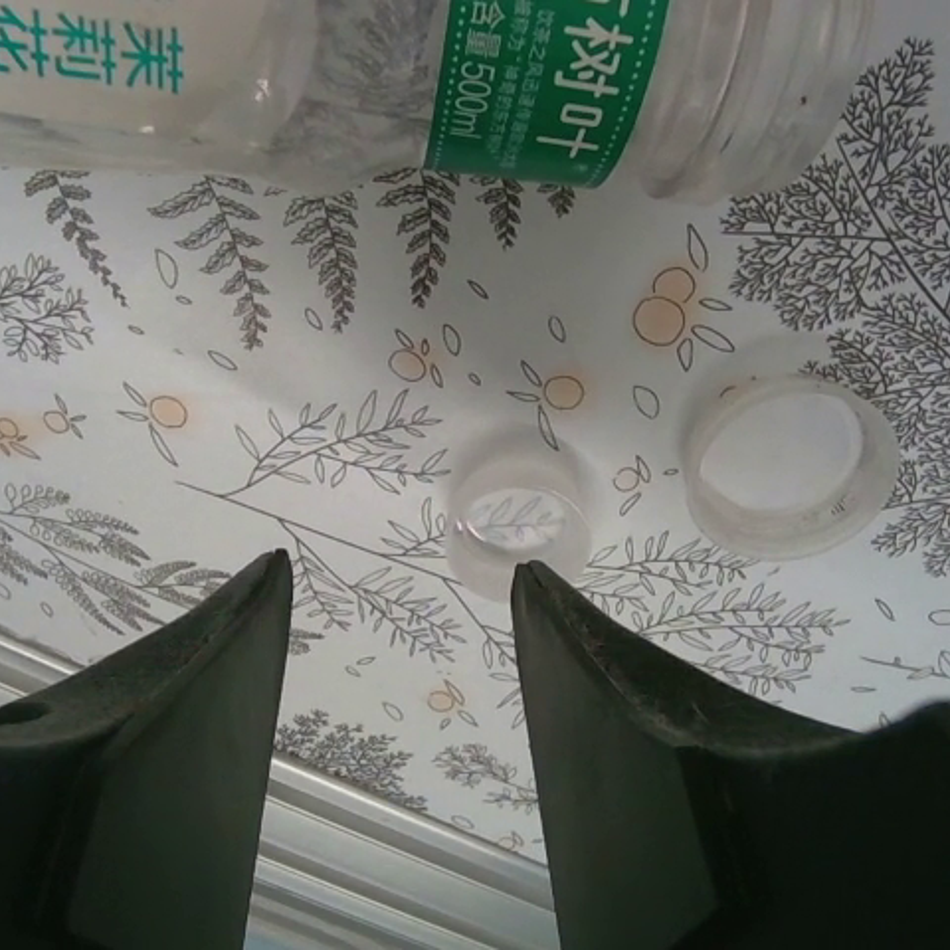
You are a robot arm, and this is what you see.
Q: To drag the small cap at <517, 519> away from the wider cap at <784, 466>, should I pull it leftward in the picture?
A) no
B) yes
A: B)
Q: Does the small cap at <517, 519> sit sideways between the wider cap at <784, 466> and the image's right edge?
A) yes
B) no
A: B)
